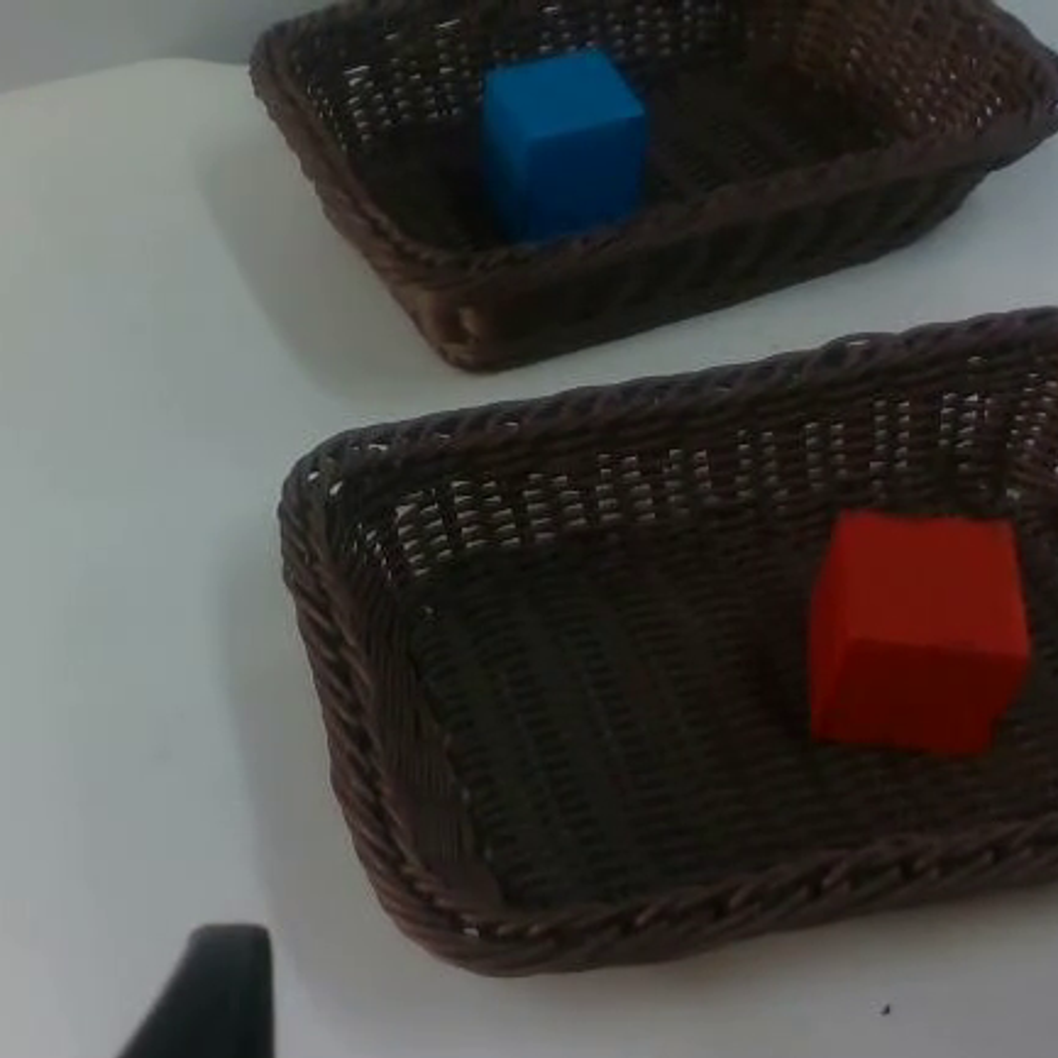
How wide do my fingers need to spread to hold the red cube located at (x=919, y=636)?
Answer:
2.4 inches
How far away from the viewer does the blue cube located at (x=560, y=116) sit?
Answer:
22.6 inches
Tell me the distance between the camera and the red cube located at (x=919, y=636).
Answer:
16.4 inches
